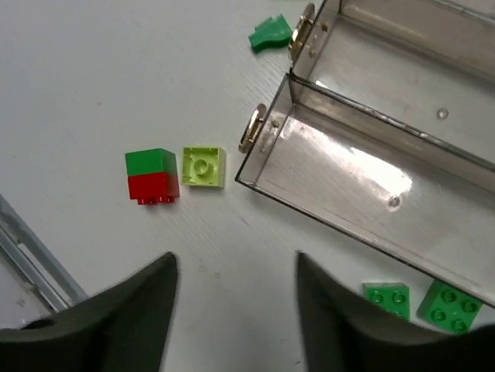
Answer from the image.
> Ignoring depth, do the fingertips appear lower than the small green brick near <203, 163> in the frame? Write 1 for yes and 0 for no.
1.
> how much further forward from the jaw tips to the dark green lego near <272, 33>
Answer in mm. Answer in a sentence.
The approach depth from the fingertips to the dark green lego near <272, 33> is about 214 millimeters.
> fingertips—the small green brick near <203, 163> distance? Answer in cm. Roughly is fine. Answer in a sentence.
Measured at the fingertips, my distance to the small green brick near <203, 163> is 17 centimeters.
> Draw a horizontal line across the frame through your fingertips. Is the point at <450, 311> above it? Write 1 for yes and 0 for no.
0.
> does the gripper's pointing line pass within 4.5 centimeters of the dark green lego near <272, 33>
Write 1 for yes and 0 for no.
1
